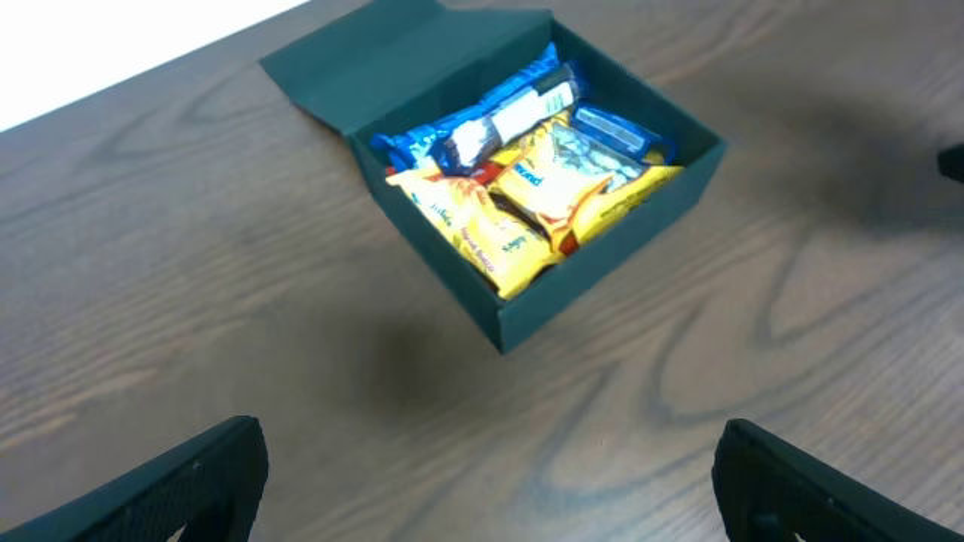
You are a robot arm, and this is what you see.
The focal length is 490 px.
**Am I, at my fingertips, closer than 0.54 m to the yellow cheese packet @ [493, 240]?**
Yep

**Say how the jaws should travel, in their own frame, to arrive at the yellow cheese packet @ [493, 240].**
0.005 m right, then 0.045 m down, then 0.214 m forward

